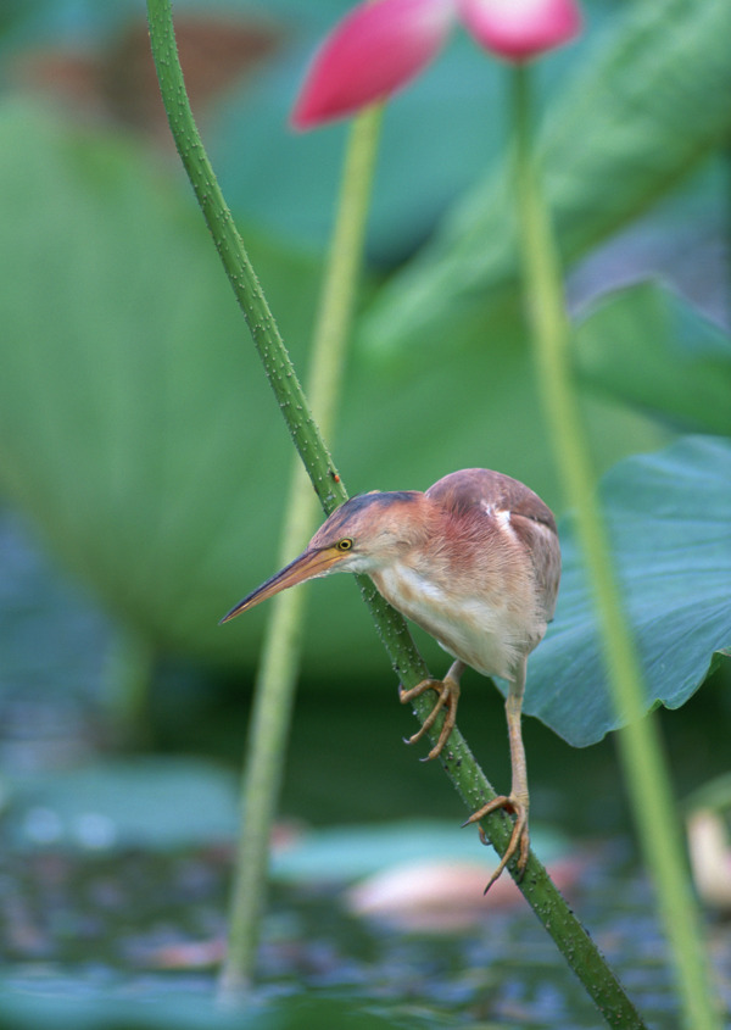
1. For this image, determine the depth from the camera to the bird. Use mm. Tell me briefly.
About 893 mm from the camera.
